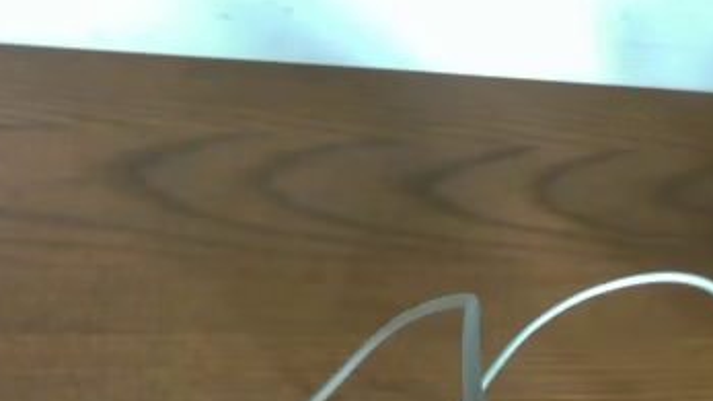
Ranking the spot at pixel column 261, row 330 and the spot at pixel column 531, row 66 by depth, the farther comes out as the spot at pixel column 531, row 66.
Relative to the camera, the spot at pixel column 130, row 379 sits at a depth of 16.5 inches.
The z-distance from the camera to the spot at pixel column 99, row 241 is 18.0 inches.
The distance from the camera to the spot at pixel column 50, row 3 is 19.3 inches.
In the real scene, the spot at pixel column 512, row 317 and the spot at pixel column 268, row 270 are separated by 6.6 inches, point to point.
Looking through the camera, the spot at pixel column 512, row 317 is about 17.6 inches away.
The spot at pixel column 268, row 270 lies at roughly 17.9 inches from the camera.
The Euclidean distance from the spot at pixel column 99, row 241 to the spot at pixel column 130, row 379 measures 3.7 inches.
